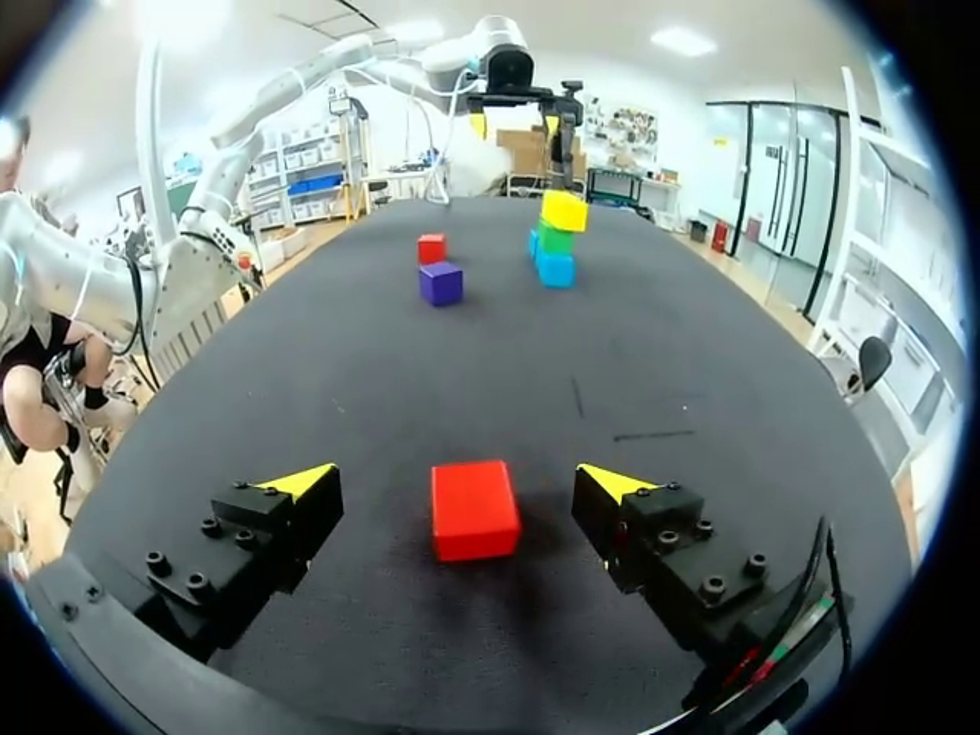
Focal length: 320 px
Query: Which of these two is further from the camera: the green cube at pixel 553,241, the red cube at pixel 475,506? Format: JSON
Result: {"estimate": "green cube"}
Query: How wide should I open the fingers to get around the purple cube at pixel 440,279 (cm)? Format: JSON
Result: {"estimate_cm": 3.7}
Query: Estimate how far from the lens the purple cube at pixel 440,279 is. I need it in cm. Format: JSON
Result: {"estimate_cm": 27.5}
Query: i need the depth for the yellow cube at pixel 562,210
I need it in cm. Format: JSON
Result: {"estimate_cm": 28.6}
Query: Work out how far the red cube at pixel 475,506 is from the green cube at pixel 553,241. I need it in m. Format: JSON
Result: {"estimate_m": 0.282}
